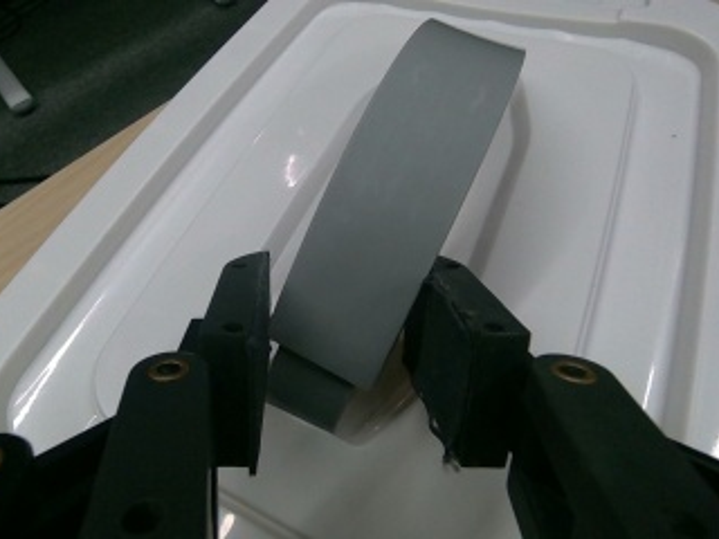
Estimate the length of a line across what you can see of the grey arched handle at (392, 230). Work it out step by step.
True size: about 2.5 cm
Endpoints: (320, 207), (442, 247)
Size in the image = sqrt((442 - 320)^2 + (247 - 207)^2) = 128 px
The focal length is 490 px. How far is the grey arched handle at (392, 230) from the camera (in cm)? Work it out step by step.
Depth = focal length * true size / size in the image = 490 * 2.5 / 128 = 9.6 cm
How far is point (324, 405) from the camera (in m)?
0.10
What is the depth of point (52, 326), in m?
0.18
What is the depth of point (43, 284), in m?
0.18
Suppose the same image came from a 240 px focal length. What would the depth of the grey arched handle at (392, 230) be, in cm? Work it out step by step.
Depth = focal length * true size / size in the image = 240 * 2.5 / 128 = 4.7 cm
